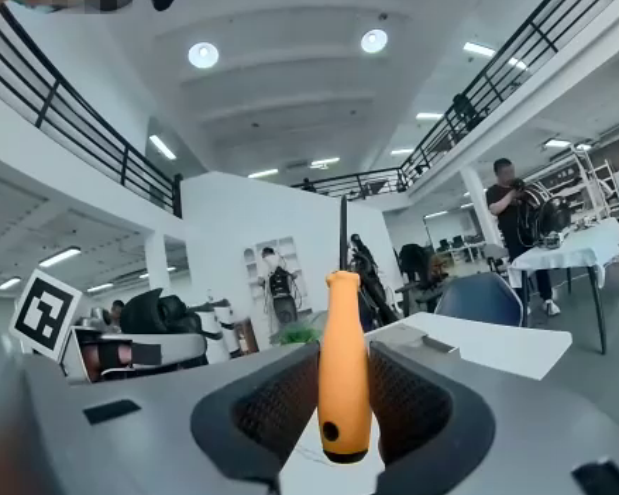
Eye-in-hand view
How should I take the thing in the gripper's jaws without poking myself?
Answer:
Hold the orange end, avoiding the metal shaft
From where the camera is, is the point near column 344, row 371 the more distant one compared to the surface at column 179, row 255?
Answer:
no
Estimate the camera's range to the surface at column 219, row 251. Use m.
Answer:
3.78 m
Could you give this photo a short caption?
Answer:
Robot gripper holding a screwdriver in a busy workshop
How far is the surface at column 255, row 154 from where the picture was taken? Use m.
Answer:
6.83 m
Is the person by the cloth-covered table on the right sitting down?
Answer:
No, standing
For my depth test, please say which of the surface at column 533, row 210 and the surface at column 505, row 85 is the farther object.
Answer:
the surface at column 505, row 85
